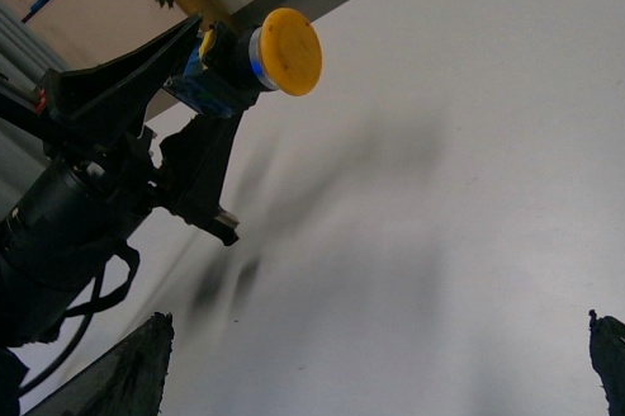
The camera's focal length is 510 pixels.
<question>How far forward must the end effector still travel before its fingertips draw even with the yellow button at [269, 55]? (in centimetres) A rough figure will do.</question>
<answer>14 centimetres.</answer>
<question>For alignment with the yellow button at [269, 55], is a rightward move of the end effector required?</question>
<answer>Nope.</answer>
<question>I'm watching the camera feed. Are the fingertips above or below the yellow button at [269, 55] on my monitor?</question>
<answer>Below.</answer>
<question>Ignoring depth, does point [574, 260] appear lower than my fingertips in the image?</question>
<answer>Nope.</answer>
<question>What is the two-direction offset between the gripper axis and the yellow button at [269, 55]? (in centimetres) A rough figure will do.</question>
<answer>3 centimetres left, 2 centimetres up.</answer>
